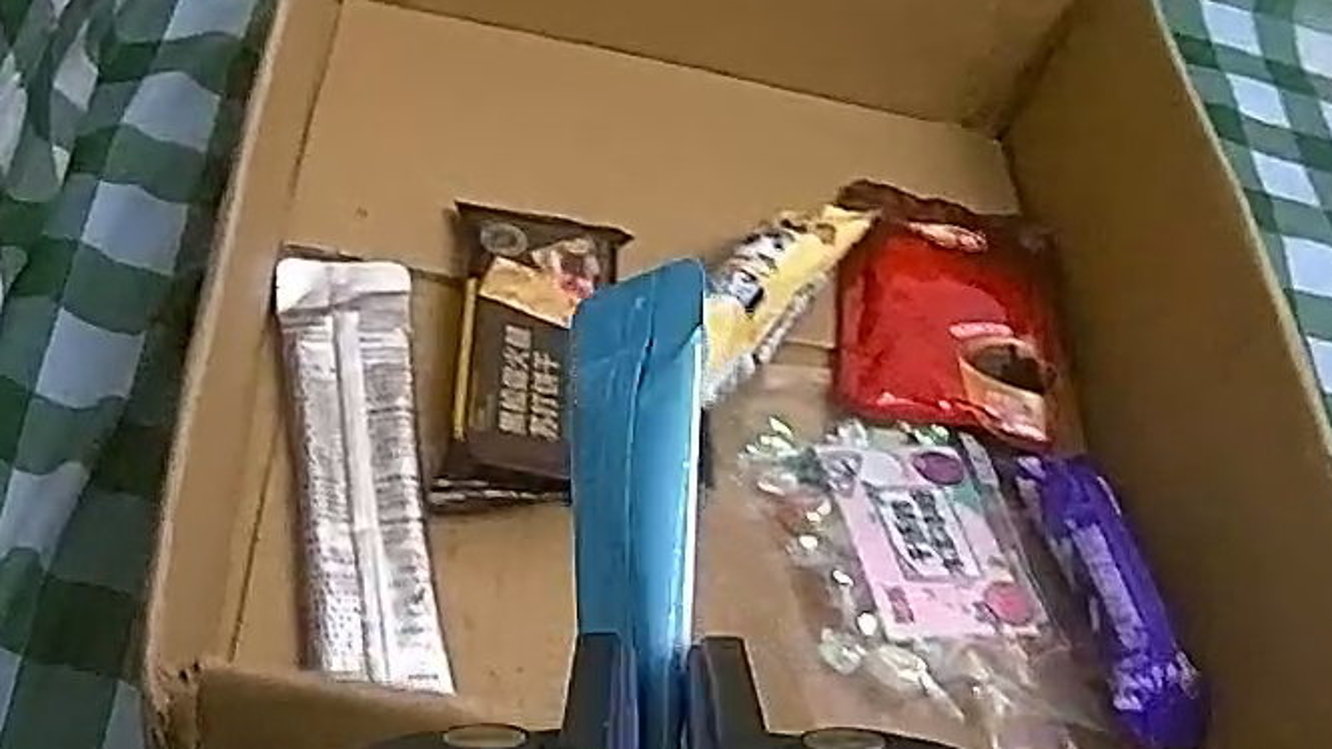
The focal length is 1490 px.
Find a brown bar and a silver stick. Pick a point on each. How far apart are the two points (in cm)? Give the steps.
Brown bar: at (531, 373), depth: about 42.1 cm
Silver stick: at (361, 503), depth: about 38.4 cm
Gap across the image: about 5.3 cm
Depth gap = 42.1 - 38.4 = 3.7 cm
Straight-line distance = sqrt(gap across the image^2 + depth gap^2) = sqrt(5.3^2 + 3.7^2) = 6.5 cm
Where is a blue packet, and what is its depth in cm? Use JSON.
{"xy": [637, 453], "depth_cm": 14.9}
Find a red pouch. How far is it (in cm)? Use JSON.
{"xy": [948, 333], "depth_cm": 48.7}
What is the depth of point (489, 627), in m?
0.382
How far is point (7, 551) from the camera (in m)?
0.378
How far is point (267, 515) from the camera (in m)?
0.383
